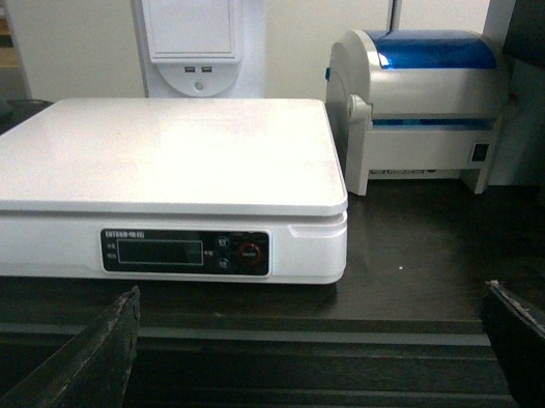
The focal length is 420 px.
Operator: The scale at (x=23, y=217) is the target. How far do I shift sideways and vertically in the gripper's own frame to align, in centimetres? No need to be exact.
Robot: left: 20 cm / down: 10 cm
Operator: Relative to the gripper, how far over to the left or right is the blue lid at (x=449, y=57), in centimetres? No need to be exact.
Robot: right: 18 cm
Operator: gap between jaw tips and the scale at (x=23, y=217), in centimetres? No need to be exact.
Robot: 31 cm
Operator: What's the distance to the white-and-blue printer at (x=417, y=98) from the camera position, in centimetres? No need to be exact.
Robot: 44 cm
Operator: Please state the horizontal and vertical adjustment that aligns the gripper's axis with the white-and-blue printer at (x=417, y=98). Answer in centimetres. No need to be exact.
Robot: right: 15 cm / down: 5 cm
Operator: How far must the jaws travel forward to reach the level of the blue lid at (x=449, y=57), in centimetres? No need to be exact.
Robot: 40 cm
